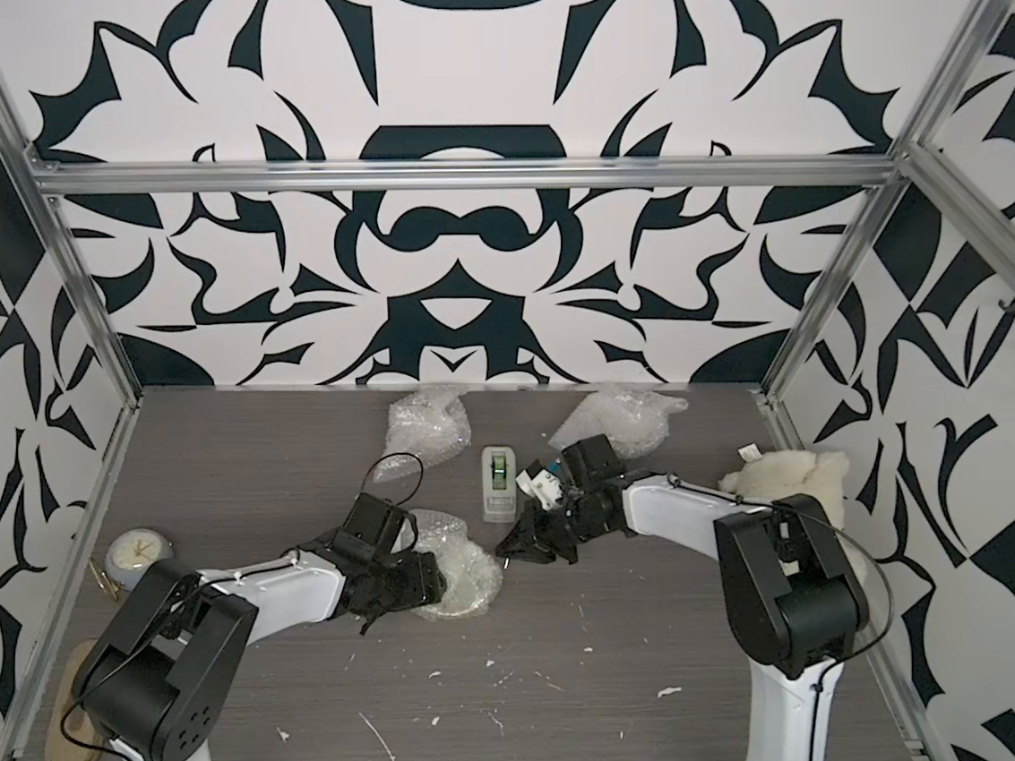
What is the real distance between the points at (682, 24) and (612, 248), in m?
0.32
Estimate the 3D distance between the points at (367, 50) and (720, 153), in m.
0.50
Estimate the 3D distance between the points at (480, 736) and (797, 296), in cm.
87.5
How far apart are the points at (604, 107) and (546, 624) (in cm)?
69.7
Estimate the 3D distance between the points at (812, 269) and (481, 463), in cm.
61.5
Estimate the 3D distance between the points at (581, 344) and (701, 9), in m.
0.52
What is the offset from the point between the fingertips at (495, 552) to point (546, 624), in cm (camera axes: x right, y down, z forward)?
6.6, 9.3, -4.4
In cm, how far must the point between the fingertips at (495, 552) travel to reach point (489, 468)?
14.3
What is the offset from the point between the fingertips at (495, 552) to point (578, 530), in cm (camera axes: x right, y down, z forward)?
9.5, -4.4, -10.6
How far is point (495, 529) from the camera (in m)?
1.00
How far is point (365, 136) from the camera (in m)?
0.93
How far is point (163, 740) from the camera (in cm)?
46.6
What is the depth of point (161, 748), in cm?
46.6
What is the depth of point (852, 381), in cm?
106.0
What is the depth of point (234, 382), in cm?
127.1
